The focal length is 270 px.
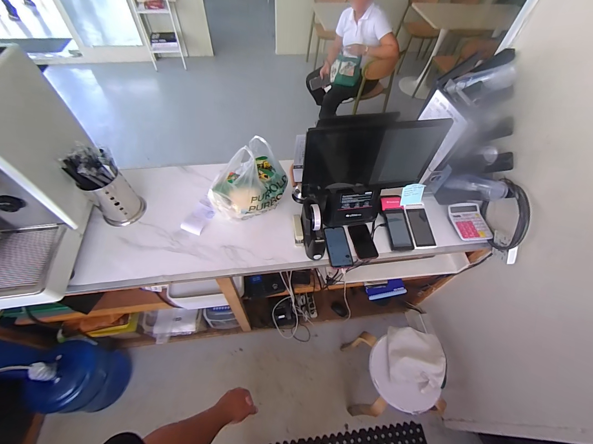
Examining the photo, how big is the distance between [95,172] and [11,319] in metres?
0.74

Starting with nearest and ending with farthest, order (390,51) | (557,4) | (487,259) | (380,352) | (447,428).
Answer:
(557,4) → (487,259) → (380,352) → (447,428) → (390,51)

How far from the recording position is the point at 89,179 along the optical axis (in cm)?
73.1

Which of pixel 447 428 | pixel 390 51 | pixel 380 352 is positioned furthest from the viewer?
pixel 390 51

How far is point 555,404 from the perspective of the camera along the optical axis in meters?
0.81

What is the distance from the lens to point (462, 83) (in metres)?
0.86

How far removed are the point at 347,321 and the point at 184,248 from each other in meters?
1.01

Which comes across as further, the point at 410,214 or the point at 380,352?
the point at 380,352

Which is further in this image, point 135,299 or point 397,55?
point 397,55

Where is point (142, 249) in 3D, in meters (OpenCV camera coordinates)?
(-0.501, 0.089, 0.875)

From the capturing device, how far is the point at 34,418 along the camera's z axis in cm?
112.7

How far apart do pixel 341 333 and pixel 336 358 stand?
128 mm

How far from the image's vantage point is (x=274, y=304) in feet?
4.69

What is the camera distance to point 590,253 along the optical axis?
2.266 ft

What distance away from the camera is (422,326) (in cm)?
137.7

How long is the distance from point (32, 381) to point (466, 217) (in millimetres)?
1684

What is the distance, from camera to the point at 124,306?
110.8 cm

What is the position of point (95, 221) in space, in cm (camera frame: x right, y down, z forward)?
(-65.9, -0.2, 87.7)

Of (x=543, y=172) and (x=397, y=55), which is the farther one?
(x=397, y=55)

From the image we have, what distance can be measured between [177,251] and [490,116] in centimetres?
107.1

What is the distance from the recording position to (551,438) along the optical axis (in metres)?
0.81

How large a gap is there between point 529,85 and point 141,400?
197.1 centimetres

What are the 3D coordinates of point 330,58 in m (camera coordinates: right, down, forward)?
(0.265, -1.295, 2.119)
